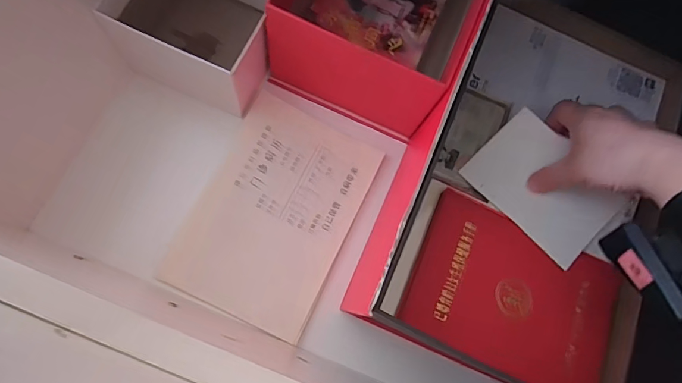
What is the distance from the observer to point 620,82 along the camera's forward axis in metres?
0.419

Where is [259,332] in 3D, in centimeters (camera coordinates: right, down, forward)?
(-6.7, 11.7, 34.1)

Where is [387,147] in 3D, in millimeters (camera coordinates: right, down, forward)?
(43, -41, 386)

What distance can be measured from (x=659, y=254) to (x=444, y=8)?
0.294 m

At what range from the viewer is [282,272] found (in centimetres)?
35.6

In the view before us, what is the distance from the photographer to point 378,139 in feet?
1.273

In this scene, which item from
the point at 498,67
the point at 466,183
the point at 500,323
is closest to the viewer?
the point at 500,323

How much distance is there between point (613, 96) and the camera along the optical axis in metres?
0.415

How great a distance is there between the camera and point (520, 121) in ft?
1.230

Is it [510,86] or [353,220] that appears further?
[510,86]

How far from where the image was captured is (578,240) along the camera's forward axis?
0.359 m

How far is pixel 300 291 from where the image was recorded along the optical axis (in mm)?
353

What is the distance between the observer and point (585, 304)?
1.152 ft

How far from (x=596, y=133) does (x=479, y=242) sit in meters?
0.122

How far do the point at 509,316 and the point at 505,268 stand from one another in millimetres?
39

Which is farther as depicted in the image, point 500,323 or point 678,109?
point 678,109

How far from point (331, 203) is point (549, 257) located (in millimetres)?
195

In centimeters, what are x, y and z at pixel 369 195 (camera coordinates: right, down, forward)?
(2.6, 0.4, 37.7)

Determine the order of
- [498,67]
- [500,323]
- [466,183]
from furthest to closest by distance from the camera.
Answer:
[498,67] > [466,183] > [500,323]

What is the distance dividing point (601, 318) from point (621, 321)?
1.4cm

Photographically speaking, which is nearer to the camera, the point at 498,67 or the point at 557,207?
the point at 557,207

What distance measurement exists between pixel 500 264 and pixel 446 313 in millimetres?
64

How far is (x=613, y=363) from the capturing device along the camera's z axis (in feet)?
1.121
